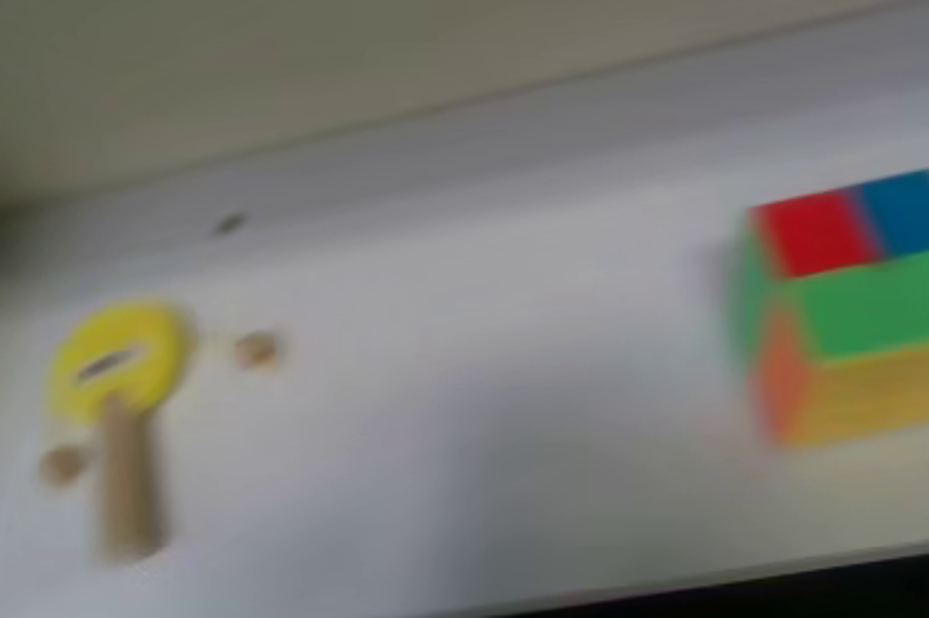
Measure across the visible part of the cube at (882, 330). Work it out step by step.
Real size ≈ 6.7 cm
Edge pixels: (851, 188), (903, 425)
Size in the image = sqrt((903 - 851)^2 + (425 - 188)^2) = 243 px
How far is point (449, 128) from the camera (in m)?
0.321
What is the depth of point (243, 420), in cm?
27.6
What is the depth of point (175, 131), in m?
0.321
